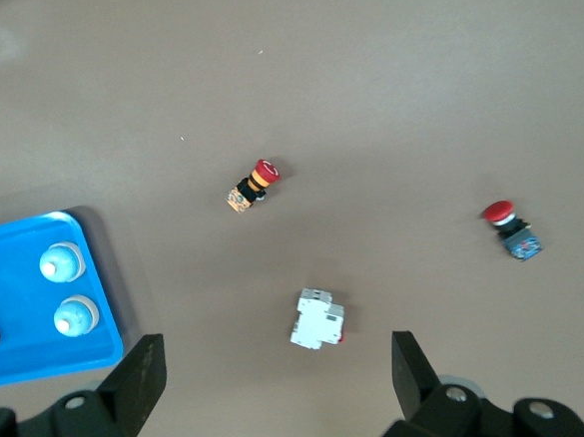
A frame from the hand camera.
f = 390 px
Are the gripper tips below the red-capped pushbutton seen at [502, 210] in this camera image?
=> yes
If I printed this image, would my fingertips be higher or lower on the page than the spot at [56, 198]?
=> lower
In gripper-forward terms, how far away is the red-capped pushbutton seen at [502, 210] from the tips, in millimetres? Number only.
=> 331
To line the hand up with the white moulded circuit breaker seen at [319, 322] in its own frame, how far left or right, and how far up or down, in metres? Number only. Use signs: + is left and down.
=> [-0.037, 0.161]
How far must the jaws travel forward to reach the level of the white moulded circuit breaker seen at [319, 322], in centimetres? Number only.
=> 37.1
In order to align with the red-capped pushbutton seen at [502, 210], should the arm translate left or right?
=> right
